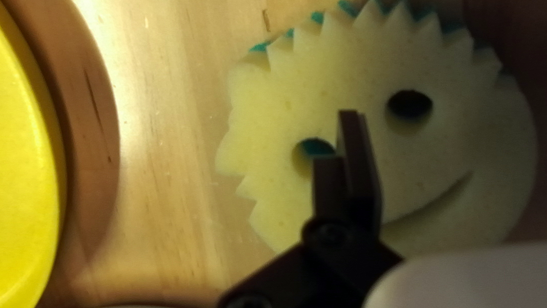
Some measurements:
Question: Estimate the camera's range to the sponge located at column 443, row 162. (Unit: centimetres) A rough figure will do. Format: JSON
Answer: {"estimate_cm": 17}

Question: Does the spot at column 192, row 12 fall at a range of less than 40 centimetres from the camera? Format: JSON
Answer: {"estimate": true}

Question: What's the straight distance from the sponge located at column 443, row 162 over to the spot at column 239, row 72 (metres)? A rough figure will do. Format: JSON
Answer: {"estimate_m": 0.07}

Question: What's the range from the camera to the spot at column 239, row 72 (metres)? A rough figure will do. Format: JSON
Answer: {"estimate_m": 0.18}

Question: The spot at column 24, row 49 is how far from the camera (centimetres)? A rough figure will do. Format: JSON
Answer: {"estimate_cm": 21}

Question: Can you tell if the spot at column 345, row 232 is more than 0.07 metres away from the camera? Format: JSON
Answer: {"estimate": true}

